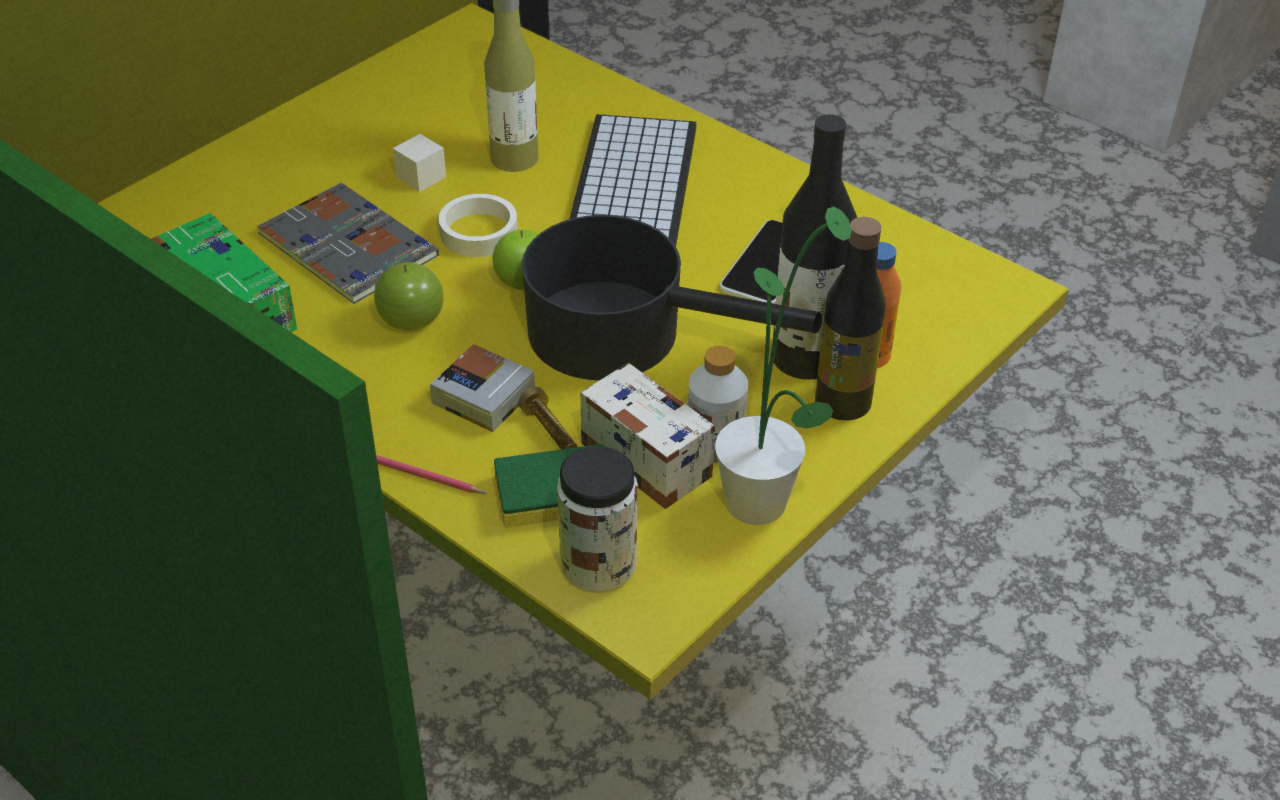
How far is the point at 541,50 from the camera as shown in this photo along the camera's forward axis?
2.21 m

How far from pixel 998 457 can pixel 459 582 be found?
0.89 m

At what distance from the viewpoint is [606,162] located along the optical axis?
6.534 feet

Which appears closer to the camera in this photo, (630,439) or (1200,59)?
(630,439)

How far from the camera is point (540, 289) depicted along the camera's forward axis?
1800 mm

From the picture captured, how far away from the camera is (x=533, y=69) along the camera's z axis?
193.0 centimetres

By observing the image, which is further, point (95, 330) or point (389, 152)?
point (389, 152)

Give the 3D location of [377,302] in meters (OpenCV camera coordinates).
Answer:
(-0.285, -0.106, 1.754)

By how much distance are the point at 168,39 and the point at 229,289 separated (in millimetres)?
381

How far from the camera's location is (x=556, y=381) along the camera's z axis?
172.7 centimetres

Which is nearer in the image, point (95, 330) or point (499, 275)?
point (95, 330)

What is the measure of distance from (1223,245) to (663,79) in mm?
1186

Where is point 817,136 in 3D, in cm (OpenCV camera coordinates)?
(17.1, -25.3, 155.3)

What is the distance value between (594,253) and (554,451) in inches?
11.71

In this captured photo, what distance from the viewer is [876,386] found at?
172.5 cm

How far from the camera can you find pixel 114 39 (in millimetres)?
1861

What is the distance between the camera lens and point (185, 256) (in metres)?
1.77
